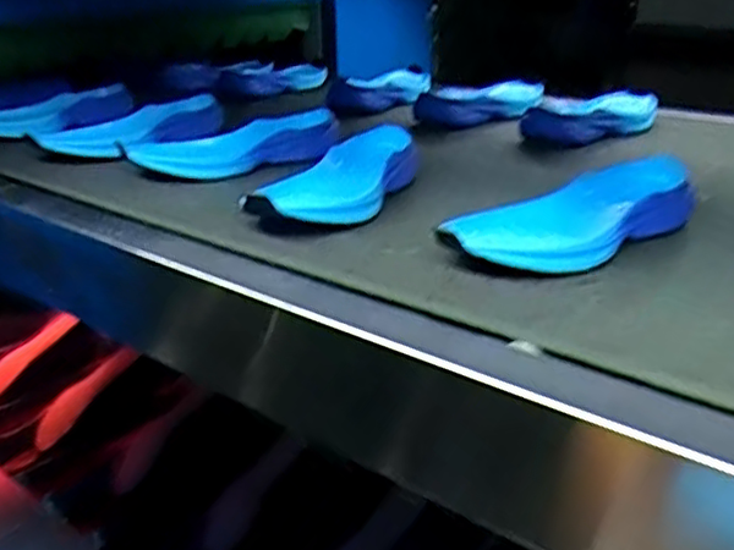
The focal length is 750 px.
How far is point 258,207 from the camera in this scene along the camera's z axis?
590 mm

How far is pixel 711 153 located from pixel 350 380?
47.7 cm

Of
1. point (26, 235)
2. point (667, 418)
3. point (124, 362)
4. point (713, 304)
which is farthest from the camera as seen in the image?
point (124, 362)

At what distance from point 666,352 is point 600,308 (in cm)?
6.0

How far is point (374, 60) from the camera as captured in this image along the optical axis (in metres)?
1.458

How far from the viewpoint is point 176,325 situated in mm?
1110

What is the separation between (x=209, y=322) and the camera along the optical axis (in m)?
1.133

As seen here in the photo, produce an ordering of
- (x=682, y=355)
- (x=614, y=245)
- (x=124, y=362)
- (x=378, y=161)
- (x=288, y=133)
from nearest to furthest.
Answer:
(x=682, y=355)
(x=614, y=245)
(x=378, y=161)
(x=288, y=133)
(x=124, y=362)

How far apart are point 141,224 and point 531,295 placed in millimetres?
343

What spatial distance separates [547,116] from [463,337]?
1.621 ft

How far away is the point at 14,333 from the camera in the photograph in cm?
119.6

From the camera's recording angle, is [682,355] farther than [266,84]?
No

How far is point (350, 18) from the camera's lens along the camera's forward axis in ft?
4.436

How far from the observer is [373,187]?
658 mm

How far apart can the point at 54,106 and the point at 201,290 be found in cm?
33.6

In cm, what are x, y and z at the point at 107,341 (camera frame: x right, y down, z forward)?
(-39.1, 10.0, 112.2)

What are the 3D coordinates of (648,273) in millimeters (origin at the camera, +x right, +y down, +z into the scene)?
(201, -1, 532)

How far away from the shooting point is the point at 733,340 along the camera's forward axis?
1.441 feet

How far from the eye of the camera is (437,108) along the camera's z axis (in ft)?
3.135

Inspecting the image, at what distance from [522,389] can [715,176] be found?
0.466 m

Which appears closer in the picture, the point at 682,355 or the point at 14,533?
the point at 682,355

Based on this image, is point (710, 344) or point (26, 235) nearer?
point (710, 344)

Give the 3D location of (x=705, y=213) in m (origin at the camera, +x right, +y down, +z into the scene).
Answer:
(0.292, -0.053, 0.644)
